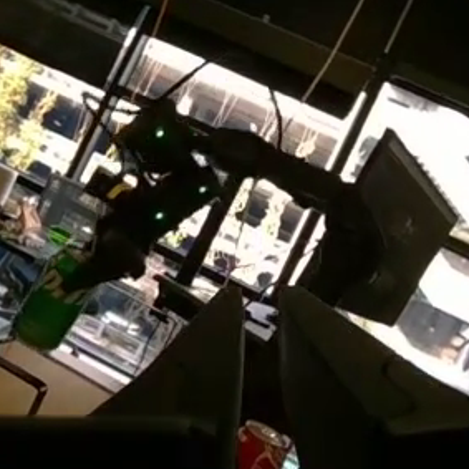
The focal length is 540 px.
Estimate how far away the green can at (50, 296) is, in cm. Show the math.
Physical size ≈ 6.1 cm
Edges: (33, 286), (78, 314)
Size in pixels = √((78 - 33)² + (314 - 286)²) = 53 px
Distance = focal length × physical size / size in pixels = 540 × 6.1 / 53 = 62.2 cm
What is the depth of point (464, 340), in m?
3.04
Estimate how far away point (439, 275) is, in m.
3.06
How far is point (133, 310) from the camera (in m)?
3.13
